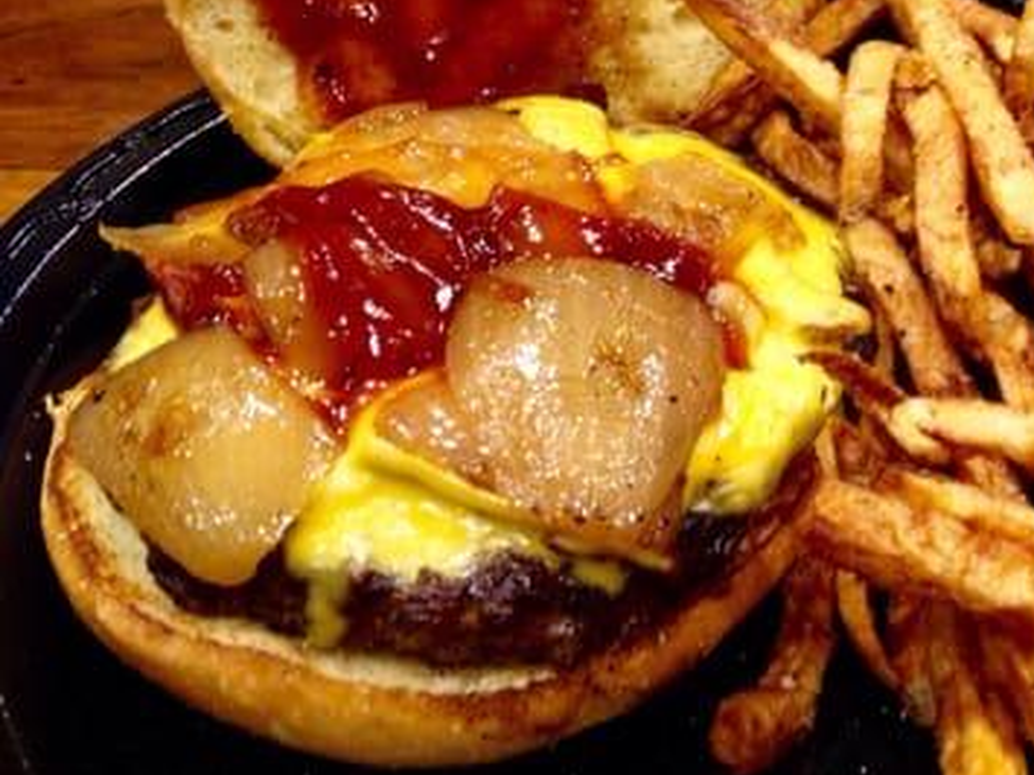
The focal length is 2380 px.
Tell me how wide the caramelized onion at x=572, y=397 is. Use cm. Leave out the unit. 4.3
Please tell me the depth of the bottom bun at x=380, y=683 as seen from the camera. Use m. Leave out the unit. 0.369
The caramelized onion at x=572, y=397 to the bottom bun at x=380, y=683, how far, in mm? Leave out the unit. 53
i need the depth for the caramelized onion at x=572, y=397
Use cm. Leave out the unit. 37.3
